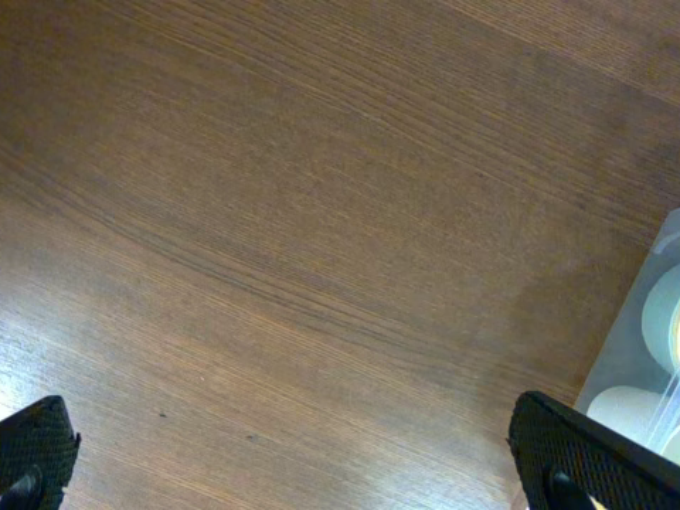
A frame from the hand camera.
### For the spot at (597, 121) and the spot at (658, 418), whose distance to the camera is larger?
spot at (597, 121)

### Roughly how far is the spot at (510, 381) from the spot at (231, 442) in the actual scene? Report lengths in meters. Just the number.
0.239

### how far apart the spot at (597, 121) and the spot at (658, 418)
Report lengths in meters. Just the number.
0.219

### Please tell me the depth of the spot at (374, 361) as seen from the camera. Report lengths in meters. Just the number.
0.384

### Estimate how far the spot at (17, 289) lies from the spot at (374, 361) in the physical scene. Report lengths in meters. Just the number.
0.307

